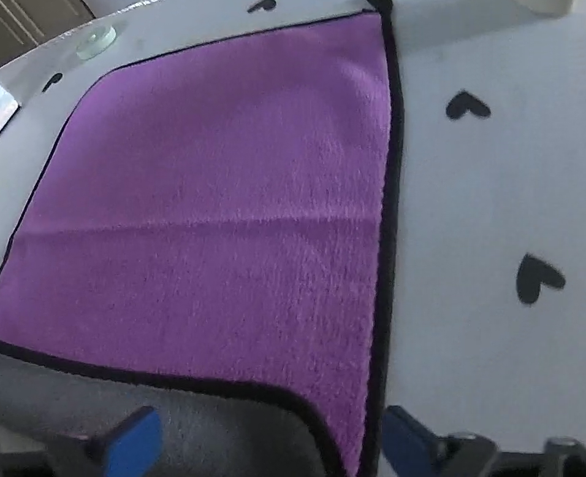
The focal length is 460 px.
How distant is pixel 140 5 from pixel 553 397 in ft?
1.828

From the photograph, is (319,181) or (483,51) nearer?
(319,181)

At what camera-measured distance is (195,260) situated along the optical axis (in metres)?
0.251

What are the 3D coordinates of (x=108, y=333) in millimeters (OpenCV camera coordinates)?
(-107, 53, 245)

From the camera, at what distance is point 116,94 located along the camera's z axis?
14.73 inches

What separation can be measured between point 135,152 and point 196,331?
159 mm

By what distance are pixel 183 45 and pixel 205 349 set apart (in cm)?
29.7

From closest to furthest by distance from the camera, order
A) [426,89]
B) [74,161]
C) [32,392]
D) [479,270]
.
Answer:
[479,270] → [32,392] → [426,89] → [74,161]

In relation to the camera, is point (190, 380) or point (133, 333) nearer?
point (190, 380)

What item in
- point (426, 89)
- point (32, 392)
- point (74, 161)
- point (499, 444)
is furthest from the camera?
point (74, 161)

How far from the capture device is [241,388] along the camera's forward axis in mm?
194

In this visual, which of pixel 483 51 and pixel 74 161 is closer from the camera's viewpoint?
pixel 483 51

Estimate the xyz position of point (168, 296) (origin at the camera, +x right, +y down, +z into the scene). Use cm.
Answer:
(-6.9, 3.1, 24.4)

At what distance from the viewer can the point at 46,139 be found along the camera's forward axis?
15.40 inches

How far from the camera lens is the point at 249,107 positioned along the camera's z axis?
0.304m

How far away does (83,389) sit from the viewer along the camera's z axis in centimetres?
21.8

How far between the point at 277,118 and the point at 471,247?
0.483ft

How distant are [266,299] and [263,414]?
0.062 meters

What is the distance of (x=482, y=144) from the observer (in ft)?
0.783

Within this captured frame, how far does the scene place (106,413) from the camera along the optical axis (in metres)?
0.202

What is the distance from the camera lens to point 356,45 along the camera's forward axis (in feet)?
1.000

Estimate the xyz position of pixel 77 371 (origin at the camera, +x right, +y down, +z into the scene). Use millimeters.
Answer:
(-122, 72, 230)

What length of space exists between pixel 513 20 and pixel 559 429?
0.921 feet
